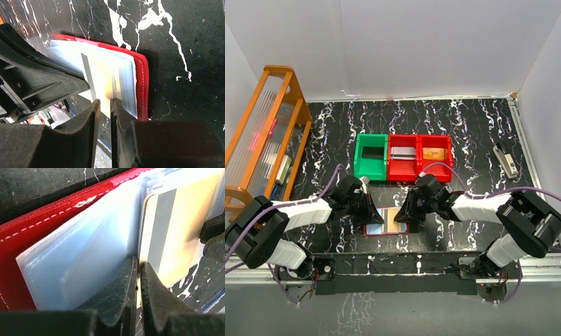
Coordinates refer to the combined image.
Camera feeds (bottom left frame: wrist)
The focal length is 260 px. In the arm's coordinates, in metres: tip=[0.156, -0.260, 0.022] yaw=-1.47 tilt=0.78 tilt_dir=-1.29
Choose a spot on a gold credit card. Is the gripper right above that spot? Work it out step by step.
Gold credit card: pixel (181, 221)
Going straight down, the gripper lands at: (129, 258)
Gap right in the image ≈ 0.031 m
Gap up in the image ≈ 0.017 m
Image right, in the arm's axes = (cos(yaw), sin(yaw)) = (cos(-1.47), sin(-1.47)) = (0.101, -0.995)
Image up, in the arm's axes = (-sin(yaw), cos(yaw)) = (0.995, 0.101)
Move = gap right · image right + gap up · image up = 0.031 · (0.101, -0.995) + 0.017 · (0.995, 0.101) = (0.020, -0.029) m
Goal = tip + move = (0.156, -0.260) + (0.020, -0.029) = (0.176, -0.289) m
Distance to move = √(0.020² + (-0.029)²) = 0.035 m
Lined up (within 0.02 m)? 0.035 ≥ 0.02, so no
